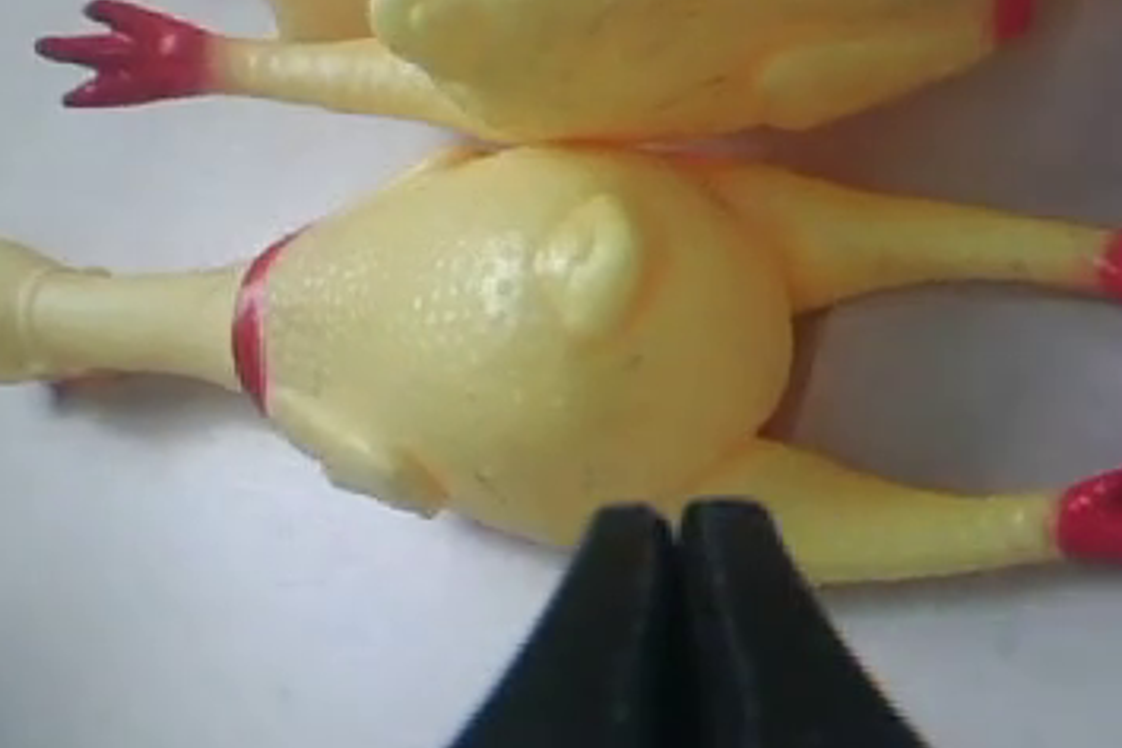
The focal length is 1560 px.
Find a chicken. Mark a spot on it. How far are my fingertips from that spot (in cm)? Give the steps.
Where the fingertips would meet: pixel (669, 616), depth ≈ 12.0 cm
Chicken: pixel (537, 337), depth ≈ 28.4 cm
Forward = object depth - fingertip depth = 28.4 - 12.0 = 16.4 cm
Right of the fingertips ≈ -2.5 cm
Down from the fingertips ≈ -0.7 cm
Straight-line distance = √(forward² + right² + down²) = √(16.4² + (-2.5)² + (-0.7)²) = 16.6 cm
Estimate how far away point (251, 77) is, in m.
0.356
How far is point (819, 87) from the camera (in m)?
0.304
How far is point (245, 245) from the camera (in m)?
0.440
